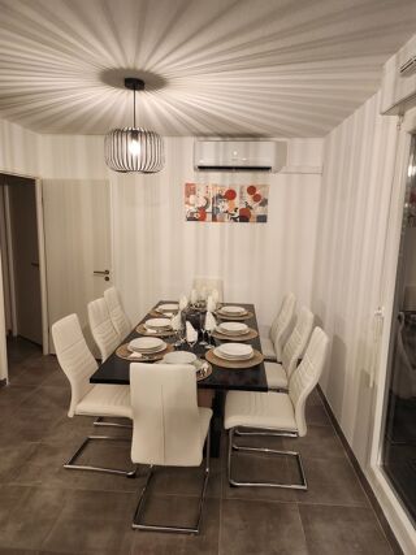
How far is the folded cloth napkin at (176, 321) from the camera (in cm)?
279.0
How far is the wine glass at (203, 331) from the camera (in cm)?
283.5
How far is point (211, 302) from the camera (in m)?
3.201
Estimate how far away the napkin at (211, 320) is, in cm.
277.8
